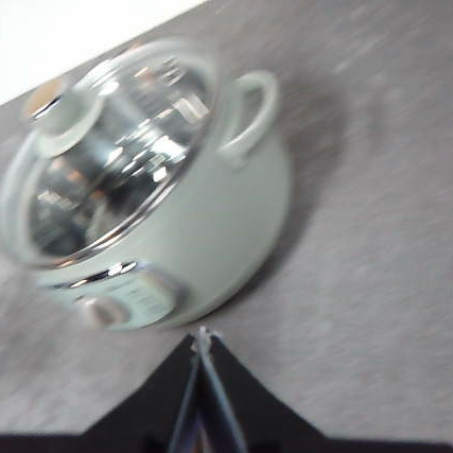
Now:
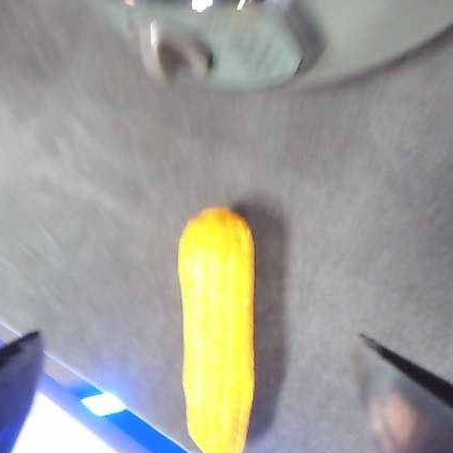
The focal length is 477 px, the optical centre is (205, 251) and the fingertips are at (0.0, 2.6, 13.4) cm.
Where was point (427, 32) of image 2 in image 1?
[248, 262]
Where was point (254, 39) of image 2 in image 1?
[144, 294]
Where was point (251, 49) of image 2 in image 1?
[146, 300]
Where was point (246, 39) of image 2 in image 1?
[140, 295]
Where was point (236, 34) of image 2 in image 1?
[132, 292]
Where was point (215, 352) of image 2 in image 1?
out of view
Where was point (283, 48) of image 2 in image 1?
[161, 295]
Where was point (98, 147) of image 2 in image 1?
[84, 404]
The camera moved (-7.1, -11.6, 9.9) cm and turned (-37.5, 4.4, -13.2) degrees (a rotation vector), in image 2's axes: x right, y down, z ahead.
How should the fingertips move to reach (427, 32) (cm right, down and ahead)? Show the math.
Match in image 1: (248, 262)
Lens distortion: small
Corrected for the turn = (248, 262) rotated by (37.5, -4.4, 13.2) degrees = (254, -85)
Disparity in x = 254 - 427 = -173 px
Pixels from centre = 254 - 205 = 49 px
Depth = (focal length * move right - pixels from centre * move ahead) / disparity = (477 * (-7.1) - 49 * 9.9) / (-173) = (-3386.7 - 485.1) / (-173) = -3871.8 / (-173) = 22.4 cm
Right of the camera ~ 10.3 cm
Down from the camera ~ -10.2 cm
Offset = (right, down, depth) - fingertips = (10.3, -10.2, 22.4) - (0.0, 2.6, 13.4) = (10.3, -12.8, 9.0) cm
Between the fingers? no
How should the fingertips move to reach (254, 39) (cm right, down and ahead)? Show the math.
Match in image 1: (144, 294)
Lens distortion: small
Corrected for the turn = (144, 294) rotated by (37.5, -4.4, 13.2) degrees = (122, -75)
Disparity in x = 122 - 254 = -132 px
Pixels from centre = 122 - 205 = -83 px
Depth = (focal length * move right - pixels from centre * move ahead) / disparity = (477 * (-7.1) - (-83) * 9.9) / (-132) = (-3386.7 - (-821.7)) / (-132) = -2565 / (-132) = 19.4 cm
Right of the camera = (x - centre x) * depth / focal length = (254 - 205) * 19.4 / 477 = 2.0 cm
Down from the camera = (y - centre y) * depth / focal length = (39 - 251) * 19.4 / 477 = -8.6 cm
Offset = (right, down, depth) - fingertips = (2.0, -8.6, 19.4) - (0.0, 2.6, 13.4) = (2.0, -11.2, 6.0) cm
Between the fingers? no
